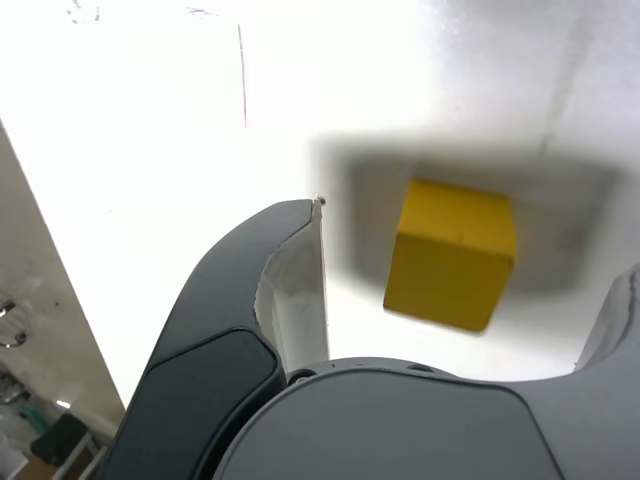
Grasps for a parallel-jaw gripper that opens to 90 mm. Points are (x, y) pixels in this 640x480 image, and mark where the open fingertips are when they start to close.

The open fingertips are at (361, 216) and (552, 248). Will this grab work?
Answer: Yes

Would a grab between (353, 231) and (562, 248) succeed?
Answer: Yes

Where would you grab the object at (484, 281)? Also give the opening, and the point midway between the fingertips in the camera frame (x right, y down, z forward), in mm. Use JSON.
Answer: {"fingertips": [[376, 225], [528, 256]], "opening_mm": 64, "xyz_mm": [57, 0, 168]}

